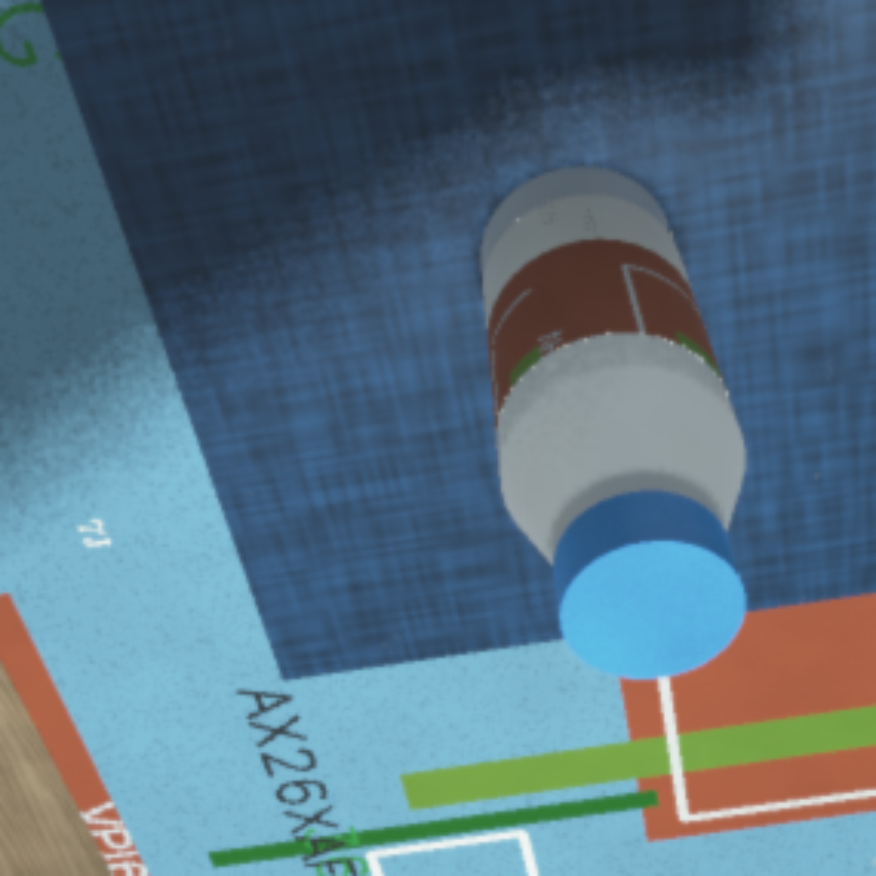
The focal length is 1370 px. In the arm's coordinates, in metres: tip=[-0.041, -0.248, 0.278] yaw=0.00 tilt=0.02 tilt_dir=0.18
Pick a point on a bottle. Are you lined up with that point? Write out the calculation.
Bottle: at (613, 422)
Where the gripper would land: (446, 23)
Error right in the picture ~ 0.026 m
Error up in the picture ~ -0.038 m
Picture right, in the arm's axes = (cos(yaw), sin(yaw)) = (cos(0.00), sin(0.00)) = (1.000, 0.000)
Picture up, in the arm's axes = (-sin(yaw), cos(yaw)) = (0.000, 1.000)
Move = error right * picture right + error up * picture up = 0.026 * (1.000, 0.000) + (-0.038) * (0.000, 1.000) = (0.026, -0.038) m
Target = tip + move = (-0.041, -0.248) + (0.026, -0.038) = (-0.015, -0.286) m
Length of the move = sqrt(0.026**2 + (-0.038)**2) = 0.046 m
Lined up (within 0.02 m)? 0.046 >= 0.02, so no
